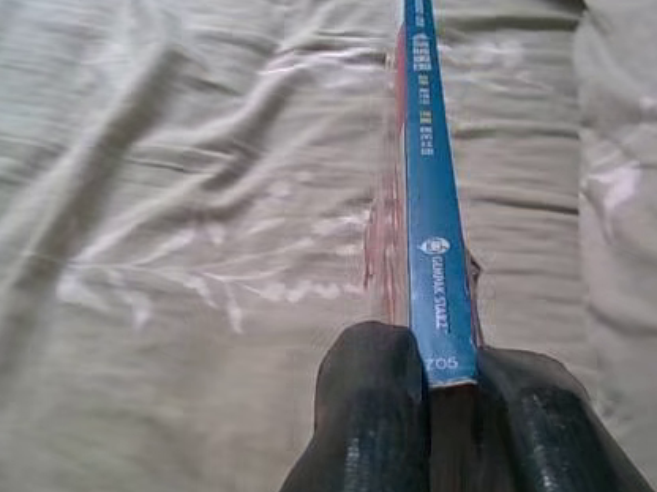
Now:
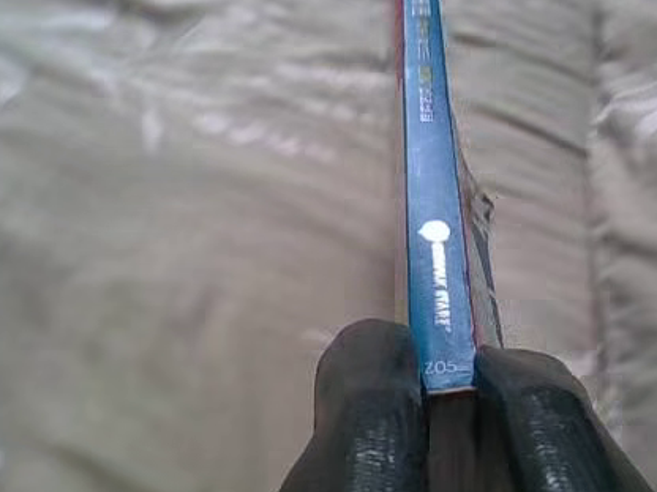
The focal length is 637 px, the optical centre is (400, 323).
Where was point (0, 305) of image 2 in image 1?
[167, 474]
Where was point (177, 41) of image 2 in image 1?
[239, 231]
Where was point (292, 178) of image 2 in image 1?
[338, 320]
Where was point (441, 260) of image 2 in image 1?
moved
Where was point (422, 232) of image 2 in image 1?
moved
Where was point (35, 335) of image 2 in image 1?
[191, 490]
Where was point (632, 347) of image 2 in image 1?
[610, 405]
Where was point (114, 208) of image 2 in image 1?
[221, 384]
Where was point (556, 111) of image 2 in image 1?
[552, 178]
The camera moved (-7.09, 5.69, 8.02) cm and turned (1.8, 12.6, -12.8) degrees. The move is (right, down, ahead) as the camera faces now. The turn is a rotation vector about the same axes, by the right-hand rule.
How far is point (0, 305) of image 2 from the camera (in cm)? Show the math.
Same point in image 1: (167, 474)
Lens distortion: small
Without the rotation = (167, 474) rotated by (-1.8, -12.6, 12.8) degrees = (-46, 435)
Shift in y = 435 - 305 = 130 px
Pixels from centre = 435 - 323 = 112 px
Depth = (focal length × move down - pixels from centre × move ahead) / shift = (637 × 5.69 - 112 × 8.02) / 130 = (3624.53 - 898.24) / 130 = 2726.29 / 130 = 21.0 cm
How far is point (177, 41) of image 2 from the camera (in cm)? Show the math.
Same point in image 1: (239, 231)
Lens distortion: small
Without the rotation = (239, 231) rotated by (-1.8, -12.6, 12.8) degrees = (106, 192)
Shift in y = 192 - 41 = 151 px
Pixels from centre = 192 - 323 = -131 px
Depth = (focal length × move down - pixels from centre × move ahead) / shift = (637 × 5.69 - (-131) × 8.02) / 151 = (3624.53 - (-1050.62)) / 151 = 4675.15 / 151 = 31.0 cm
